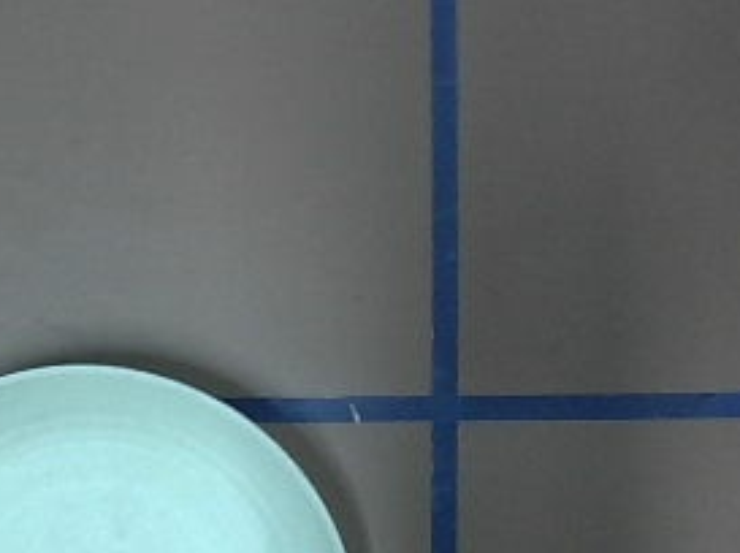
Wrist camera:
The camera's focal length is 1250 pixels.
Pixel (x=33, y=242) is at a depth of 47.9 cm.
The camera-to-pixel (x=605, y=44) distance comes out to 48.9 cm.
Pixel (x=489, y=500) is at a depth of 48.5 cm.
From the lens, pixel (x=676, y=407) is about 48.9 cm away.
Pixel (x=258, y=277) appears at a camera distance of 48.2 cm.
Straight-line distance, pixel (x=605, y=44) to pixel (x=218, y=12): 14.6 cm.
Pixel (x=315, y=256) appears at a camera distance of 48.3 cm.
